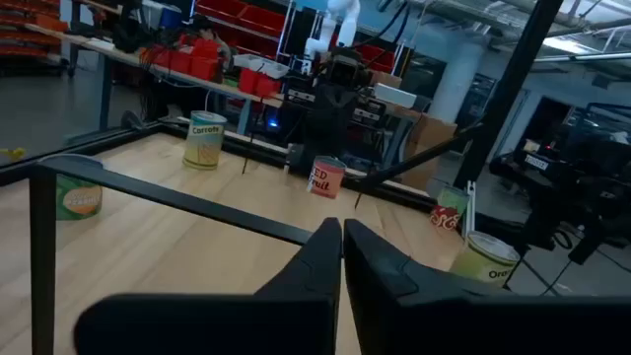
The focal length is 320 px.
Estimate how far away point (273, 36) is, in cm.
469.1
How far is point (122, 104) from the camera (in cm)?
359.7
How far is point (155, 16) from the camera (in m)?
4.395
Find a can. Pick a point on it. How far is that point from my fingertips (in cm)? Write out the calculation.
Where the fingertips would meet: at (347, 236), depth ≈ 11.0 cm
Can: at (204, 138), depth ≈ 59.9 cm
Ahead = object depth - fingertip depth = 59.9 - 11.0 = 48.9 cm
Right of the fingertips ≈ -22.2 cm
Down from the fingertips ≈ -9.8 cm
Total distance = √(ahead² + right² + down²) = √(48.9² + (-22.2)² + (-9.8)²) = 54.6 cm
